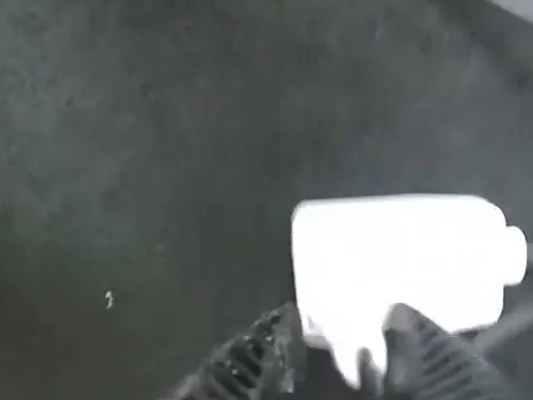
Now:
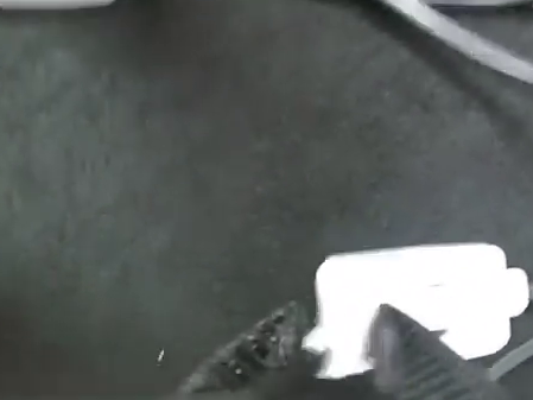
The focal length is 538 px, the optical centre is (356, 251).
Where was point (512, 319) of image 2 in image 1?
[506, 287]
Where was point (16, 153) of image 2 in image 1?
out of view
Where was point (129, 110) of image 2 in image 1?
[78, 24]
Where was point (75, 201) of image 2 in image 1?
[11, 127]
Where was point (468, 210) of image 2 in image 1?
[464, 160]
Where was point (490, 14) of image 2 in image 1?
out of view
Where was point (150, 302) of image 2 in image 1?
[97, 248]
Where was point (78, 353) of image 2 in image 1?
[13, 303]
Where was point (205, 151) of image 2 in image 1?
[166, 76]
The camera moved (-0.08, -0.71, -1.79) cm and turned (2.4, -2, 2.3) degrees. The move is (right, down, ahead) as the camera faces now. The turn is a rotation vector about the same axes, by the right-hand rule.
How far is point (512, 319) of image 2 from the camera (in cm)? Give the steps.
Match in image 1: (506, 287)
Lens distortion: small
Without the rotation = (506, 287) rotated by (-2.4, 2, -2.3) degrees = (529, 304)
Disparity in x = 529 - 512 = 17 px
Pixels from centre = 529 - 356 = 173 px
Depth = (focal length · move right - pixels from centre · move ahead) / disparity = (538 · (-0.08) - 173 · (-1.79)) / 17 = (-43.04 - (-309.67)) / 17 = 266.63 / 17 = 15.7 cm
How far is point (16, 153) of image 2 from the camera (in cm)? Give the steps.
Match in image 1: out of view, so can't triangulate
Depth by eye ≈ 15.4 cm
